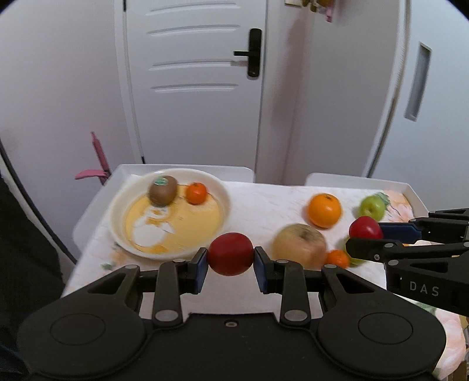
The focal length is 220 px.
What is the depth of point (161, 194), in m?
0.336
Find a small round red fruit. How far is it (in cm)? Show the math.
Location: (230, 256)
Edge pixels: (230, 232), (230, 275)
Size in pixels = 275 - 232 = 43 px
True size ≈ 2.9 cm
Distance from the camera = focal length · true size / size in pixels = 220 · 2.9 / 43 = 14.8 cm
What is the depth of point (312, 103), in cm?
82.3
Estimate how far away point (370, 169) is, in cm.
46.9
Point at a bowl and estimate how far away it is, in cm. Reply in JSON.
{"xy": [186, 176], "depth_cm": 39.0}
